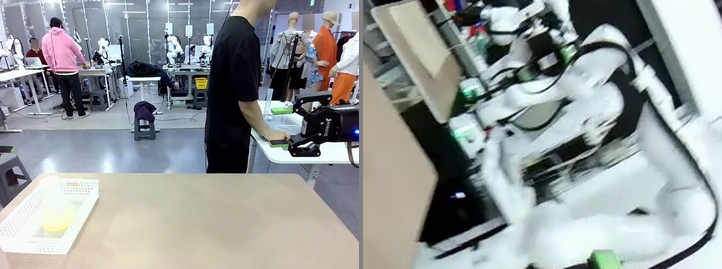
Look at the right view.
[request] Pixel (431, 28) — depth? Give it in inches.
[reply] 110.7 inches
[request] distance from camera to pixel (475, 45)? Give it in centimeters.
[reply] 433.3 centimeters
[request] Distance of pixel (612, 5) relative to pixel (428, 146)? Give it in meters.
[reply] 3.557 meters
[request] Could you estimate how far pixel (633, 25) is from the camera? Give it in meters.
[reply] 5.263 meters
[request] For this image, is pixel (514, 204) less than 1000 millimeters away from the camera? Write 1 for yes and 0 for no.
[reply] 0
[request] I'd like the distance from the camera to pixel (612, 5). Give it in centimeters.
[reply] 517.4 centimeters
